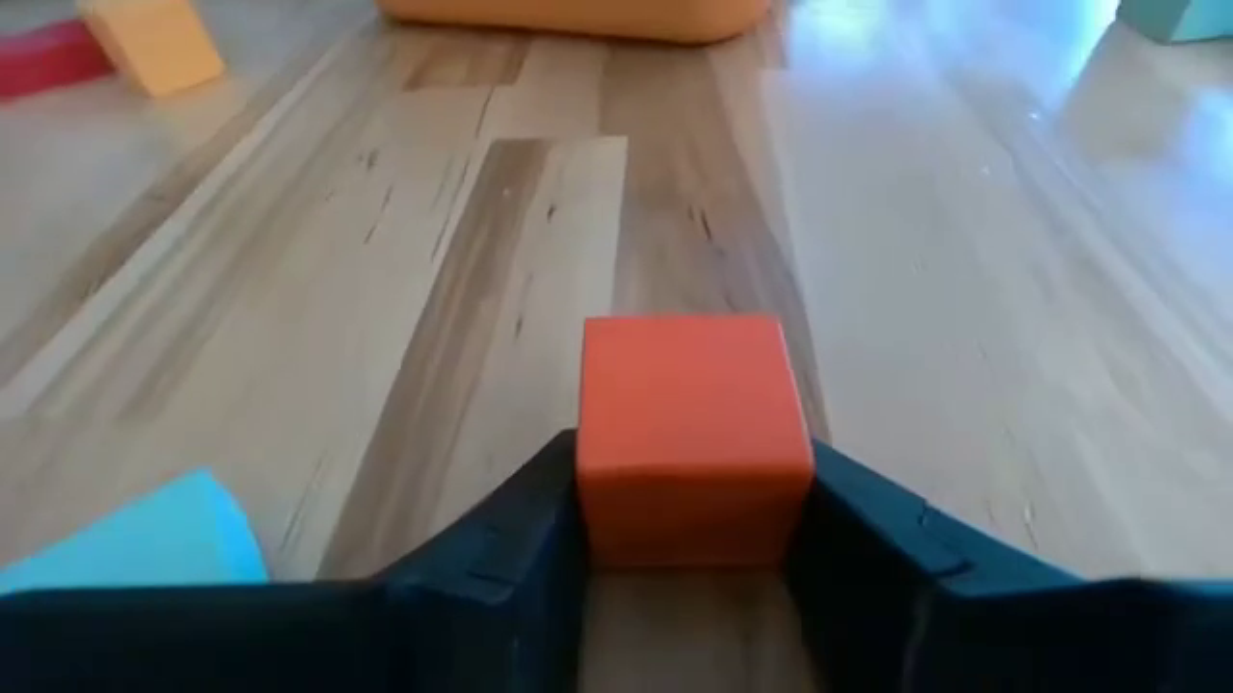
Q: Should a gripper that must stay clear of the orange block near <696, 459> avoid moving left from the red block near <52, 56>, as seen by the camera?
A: No
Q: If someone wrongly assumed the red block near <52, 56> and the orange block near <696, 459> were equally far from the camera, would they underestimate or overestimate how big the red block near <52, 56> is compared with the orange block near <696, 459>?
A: Underestimate
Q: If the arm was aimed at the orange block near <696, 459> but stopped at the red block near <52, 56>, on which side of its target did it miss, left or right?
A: Left
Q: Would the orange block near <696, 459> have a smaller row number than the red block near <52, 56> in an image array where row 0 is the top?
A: No
